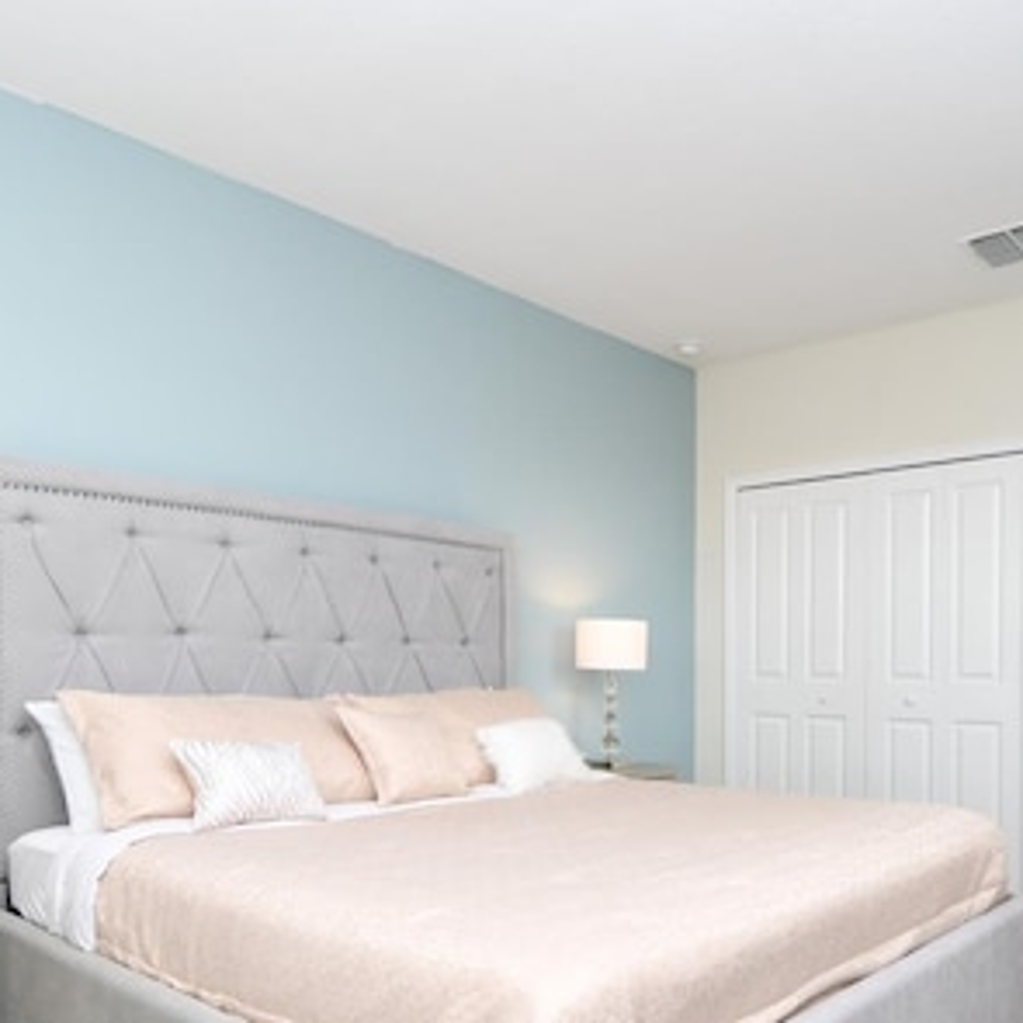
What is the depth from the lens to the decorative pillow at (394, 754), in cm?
310.2
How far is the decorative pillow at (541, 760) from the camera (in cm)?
341.8
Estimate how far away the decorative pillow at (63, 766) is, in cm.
261.1
